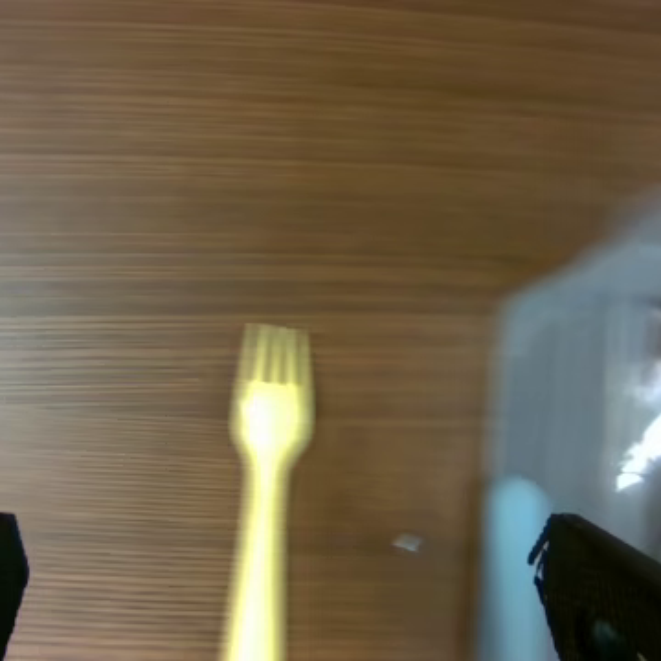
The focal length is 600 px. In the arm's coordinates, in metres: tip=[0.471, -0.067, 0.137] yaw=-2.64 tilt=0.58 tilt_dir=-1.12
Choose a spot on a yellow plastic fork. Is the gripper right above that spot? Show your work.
Yellow plastic fork: at (272, 388)
Where the gripper would land: (269, 458)
Offset right in the picture ≈ 0.001 m
Offset up in the picture ≈ 0.028 m
Picture right, in the arm's axes = (cos(yaw), sin(yaw)) = (cos(-2.64), sin(-2.64)) = (-0.877, -0.481)
Picture up, in the arm's axes = (-sin(yaw), cos(yaw)) = (0.481, -0.877)
Move = offset right × picture right + offset up × picture up = 0.001 × (-0.877, -0.481) + 0.028 × (0.481, -0.877) = (0.013, -0.025) m
Goal = tip + move = (0.471, -0.067) + (0.013, -0.025) = (0.484, -0.092) m
Length of the move = √(0.013² + (-0.025)²) = 0.028 m
Lined up (within 0.02 m)? 0.028 ≥ 0.02, so no
